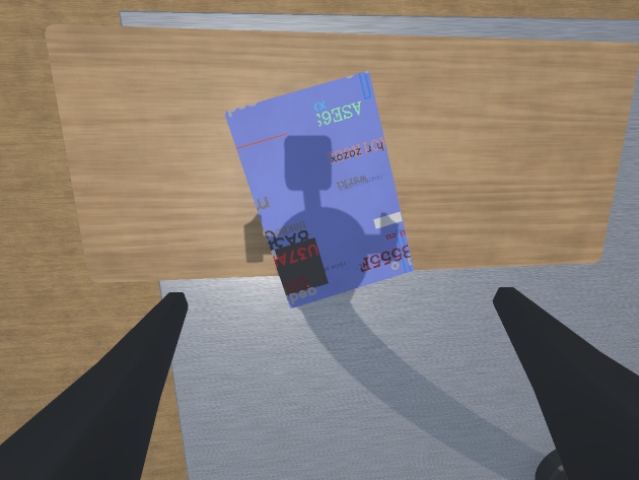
Of point [13, 161] and the book at [323, 188], the more distant from the viewpoint is point [13, 161].
Looking through the camera, point [572, 243] is about 34.6 cm away.
Along the camera's viewing axis, point [556, 60] is 30.2 cm out.
The actual distance between point [13, 161] and the book at [323, 188] is close to 125.8 cm.
From where the picture was taken, point [131, 12] is about 26.2 cm away.
